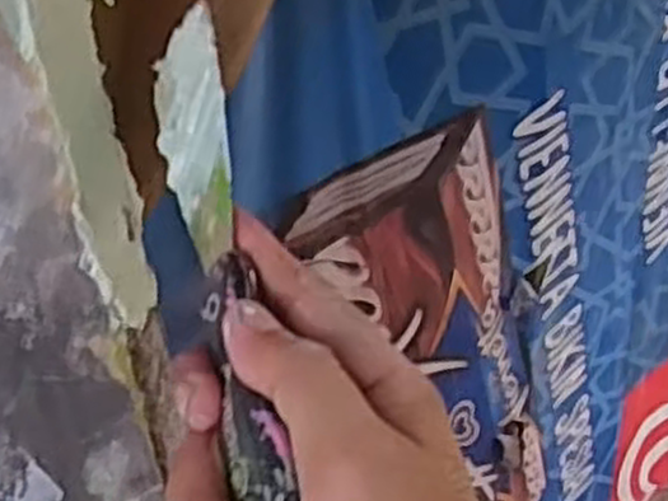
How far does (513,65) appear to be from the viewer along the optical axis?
2.792 feet

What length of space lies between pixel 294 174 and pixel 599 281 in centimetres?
48.5

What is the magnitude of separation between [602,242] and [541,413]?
0.206m

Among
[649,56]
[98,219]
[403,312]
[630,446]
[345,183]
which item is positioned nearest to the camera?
[98,219]

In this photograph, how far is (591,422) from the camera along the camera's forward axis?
1.226m

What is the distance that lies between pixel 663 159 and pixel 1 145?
90.2 cm

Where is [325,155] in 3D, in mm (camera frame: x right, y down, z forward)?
(-6, -72, 768)

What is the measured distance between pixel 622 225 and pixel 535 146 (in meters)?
0.231

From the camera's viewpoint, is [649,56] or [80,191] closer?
[80,191]

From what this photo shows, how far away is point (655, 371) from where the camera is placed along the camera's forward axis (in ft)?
4.240

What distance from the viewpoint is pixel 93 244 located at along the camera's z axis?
362mm

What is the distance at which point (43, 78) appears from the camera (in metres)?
0.325

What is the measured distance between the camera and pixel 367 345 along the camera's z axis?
0.293m

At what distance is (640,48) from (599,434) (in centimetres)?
52.2

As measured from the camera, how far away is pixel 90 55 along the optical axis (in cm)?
34.9

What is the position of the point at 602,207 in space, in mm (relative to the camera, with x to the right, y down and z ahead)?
(286, -45, 1048)

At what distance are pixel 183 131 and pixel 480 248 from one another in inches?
23.70

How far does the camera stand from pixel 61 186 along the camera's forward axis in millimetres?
345

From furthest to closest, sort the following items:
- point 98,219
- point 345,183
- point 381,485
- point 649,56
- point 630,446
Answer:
point 630,446
point 649,56
point 345,183
point 98,219
point 381,485

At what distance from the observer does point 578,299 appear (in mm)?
1076

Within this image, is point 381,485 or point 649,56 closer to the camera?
point 381,485

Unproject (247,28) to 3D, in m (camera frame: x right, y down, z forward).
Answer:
(-0.045, -0.119, 0.547)

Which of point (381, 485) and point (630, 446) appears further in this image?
point (630, 446)
